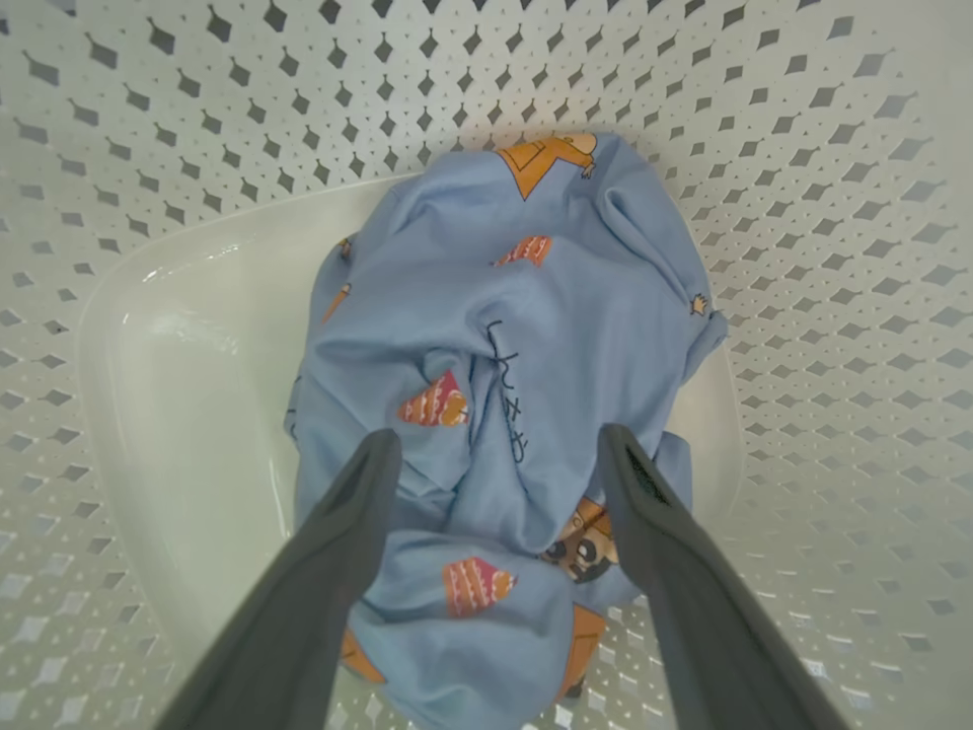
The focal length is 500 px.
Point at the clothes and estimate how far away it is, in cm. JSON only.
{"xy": [516, 334], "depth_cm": 13.6}
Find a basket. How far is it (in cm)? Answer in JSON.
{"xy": [69, 152], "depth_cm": 10.9}
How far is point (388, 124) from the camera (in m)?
0.15
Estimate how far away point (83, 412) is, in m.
0.15
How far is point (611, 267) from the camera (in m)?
0.15
